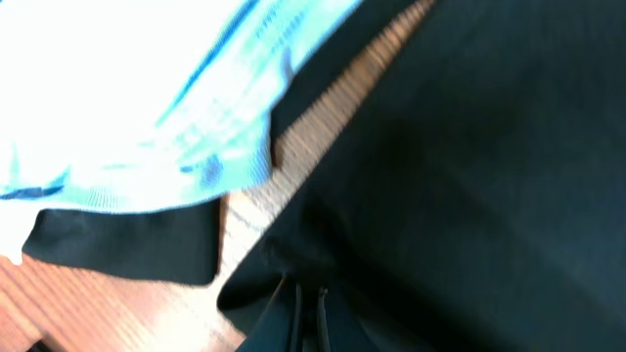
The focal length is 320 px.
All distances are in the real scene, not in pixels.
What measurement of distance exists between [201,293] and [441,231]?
0.141 metres

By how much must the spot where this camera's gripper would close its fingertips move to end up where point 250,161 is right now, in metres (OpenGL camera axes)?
(-0.028, 0.041, -0.051)

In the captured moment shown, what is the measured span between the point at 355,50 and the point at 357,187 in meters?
0.062

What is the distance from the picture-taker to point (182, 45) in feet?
0.431

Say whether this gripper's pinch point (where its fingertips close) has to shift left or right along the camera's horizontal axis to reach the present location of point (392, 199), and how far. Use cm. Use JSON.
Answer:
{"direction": "right", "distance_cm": 3.8}

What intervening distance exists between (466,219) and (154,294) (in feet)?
0.613

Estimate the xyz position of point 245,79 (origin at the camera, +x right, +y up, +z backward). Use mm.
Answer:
(-29, 41, -133)

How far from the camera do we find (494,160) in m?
0.137

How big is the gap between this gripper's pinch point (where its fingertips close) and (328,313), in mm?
27

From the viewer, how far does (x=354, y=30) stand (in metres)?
0.128

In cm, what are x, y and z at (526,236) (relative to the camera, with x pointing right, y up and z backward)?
(9.4, -2.6, -14.0)

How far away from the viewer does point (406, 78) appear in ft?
0.451

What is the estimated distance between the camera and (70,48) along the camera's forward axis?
0.145 metres

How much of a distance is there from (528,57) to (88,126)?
0.652ft

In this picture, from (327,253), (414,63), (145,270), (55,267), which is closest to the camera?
(414,63)

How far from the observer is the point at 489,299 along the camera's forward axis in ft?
0.495

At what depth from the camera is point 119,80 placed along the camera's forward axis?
0.469 feet

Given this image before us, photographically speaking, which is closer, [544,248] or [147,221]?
[544,248]

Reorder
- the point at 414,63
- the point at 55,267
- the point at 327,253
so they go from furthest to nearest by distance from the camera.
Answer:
the point at 55,267 > the point at 327,253 > the point at 414,63

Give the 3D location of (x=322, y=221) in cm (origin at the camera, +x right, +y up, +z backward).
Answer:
(0.4, -2.3, -16.1)

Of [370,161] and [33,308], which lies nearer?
[370,161]

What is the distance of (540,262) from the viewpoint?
0.141m

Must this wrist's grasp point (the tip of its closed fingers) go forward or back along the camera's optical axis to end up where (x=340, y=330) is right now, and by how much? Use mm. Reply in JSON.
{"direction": "back", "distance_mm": 34}

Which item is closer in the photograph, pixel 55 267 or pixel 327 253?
pixel 327 253

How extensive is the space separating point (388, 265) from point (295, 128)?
82 mm

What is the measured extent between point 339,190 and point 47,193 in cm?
15.4

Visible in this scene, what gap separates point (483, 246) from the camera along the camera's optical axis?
0.146 meters
